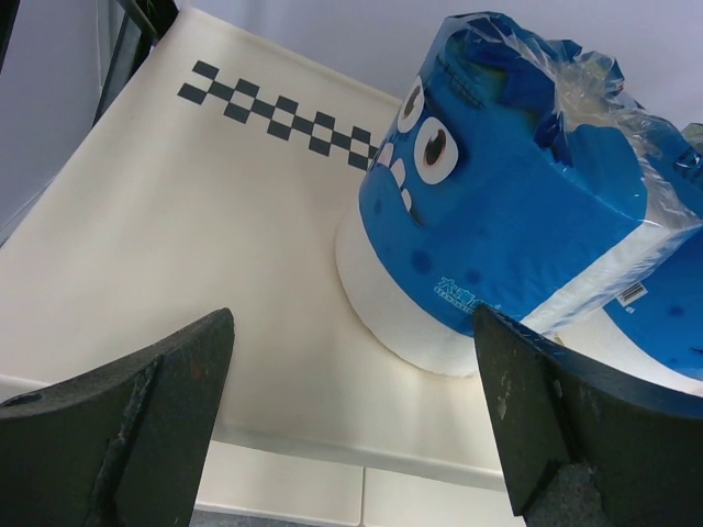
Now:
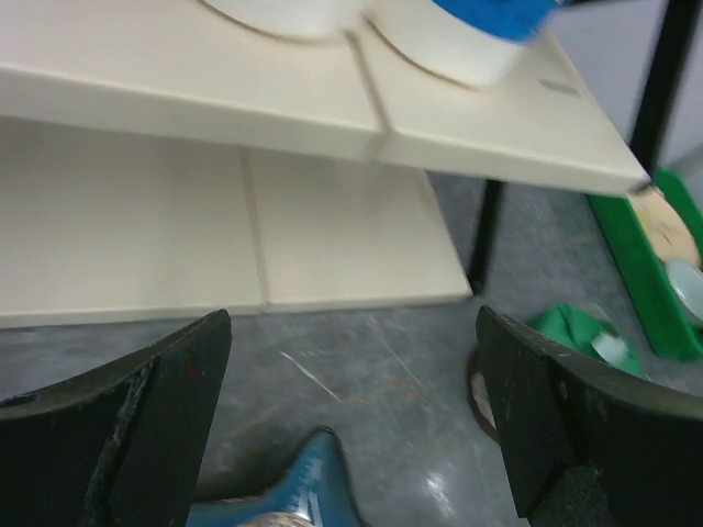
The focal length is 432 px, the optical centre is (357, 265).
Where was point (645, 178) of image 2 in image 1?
out of view
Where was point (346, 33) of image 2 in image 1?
hidden
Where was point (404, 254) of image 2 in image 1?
hidden
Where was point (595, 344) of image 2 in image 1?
out of view
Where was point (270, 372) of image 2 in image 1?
out of view
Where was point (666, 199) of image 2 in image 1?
out of view
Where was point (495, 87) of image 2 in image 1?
hidden
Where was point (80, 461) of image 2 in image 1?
on the gripper
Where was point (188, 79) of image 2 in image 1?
[373, 425]
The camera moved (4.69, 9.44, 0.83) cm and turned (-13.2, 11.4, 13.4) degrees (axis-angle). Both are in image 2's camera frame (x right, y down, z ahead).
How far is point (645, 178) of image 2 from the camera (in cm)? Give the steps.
Same point in image 1: out of view, so can't triangulate
Depth by eye ≈ 31.6 cm
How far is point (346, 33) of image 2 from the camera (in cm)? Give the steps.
Same point in image 1: hidden, so can't triangulate
Depth by eye ≈ 22.9 cm
